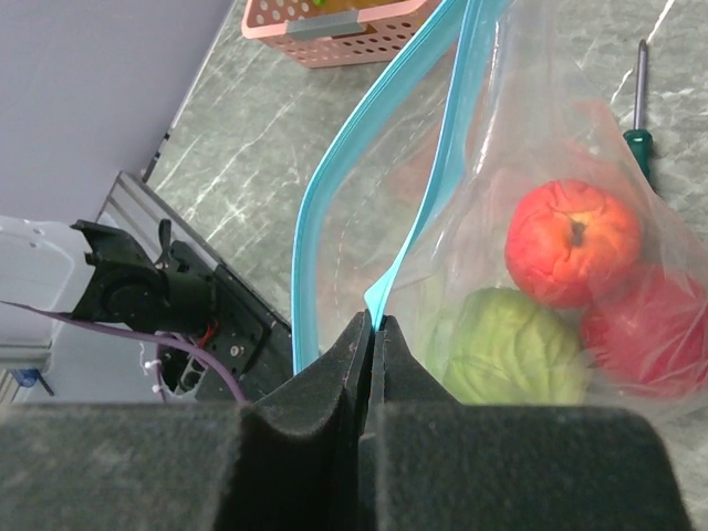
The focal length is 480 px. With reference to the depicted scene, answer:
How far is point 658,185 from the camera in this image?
299 millimetres

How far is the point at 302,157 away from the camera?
19.78 inches

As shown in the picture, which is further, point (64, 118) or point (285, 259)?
point (64, 118)

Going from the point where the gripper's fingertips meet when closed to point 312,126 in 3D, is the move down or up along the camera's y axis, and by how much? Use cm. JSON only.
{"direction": "up", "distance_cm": 16.2}

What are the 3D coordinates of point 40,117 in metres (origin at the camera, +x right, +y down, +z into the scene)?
(-0.385, -0.182, 0.619)

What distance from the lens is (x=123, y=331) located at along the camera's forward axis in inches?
17.42

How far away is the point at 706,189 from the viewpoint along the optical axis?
0.926 ft

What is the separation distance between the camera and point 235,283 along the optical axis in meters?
0.52

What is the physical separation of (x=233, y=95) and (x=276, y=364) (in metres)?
0.34

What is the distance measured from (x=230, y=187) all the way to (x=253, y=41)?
187 mm

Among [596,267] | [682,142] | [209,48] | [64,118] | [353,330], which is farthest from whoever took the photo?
[209,48]

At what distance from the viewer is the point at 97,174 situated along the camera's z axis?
696 millimetres

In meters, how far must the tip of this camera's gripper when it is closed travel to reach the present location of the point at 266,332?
0.34

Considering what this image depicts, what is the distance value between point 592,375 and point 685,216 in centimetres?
12.9

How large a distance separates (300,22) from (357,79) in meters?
0.08

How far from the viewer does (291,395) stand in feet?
0.28

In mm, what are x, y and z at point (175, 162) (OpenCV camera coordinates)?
(-232, -135, 646)

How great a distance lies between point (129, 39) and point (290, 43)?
0.989ft

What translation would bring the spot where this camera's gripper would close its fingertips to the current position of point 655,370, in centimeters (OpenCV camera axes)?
(15.0, 3.6, 8.7)

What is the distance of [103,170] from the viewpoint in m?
0.70

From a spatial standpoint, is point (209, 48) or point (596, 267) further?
point (209, 48)

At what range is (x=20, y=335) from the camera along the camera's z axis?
0.72 m

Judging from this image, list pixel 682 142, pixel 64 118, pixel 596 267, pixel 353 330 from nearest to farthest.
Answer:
pixel 353 330 < pixel 596 267 < pixel 682 142 < pixel 64 118

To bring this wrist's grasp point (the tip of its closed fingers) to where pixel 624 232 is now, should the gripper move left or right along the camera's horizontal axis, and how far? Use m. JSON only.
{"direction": "right", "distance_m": 0.122}

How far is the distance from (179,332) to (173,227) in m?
0.16

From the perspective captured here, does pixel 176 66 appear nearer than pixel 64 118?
No

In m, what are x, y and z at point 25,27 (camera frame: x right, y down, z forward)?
(-0.369, -0.269, 0.567)
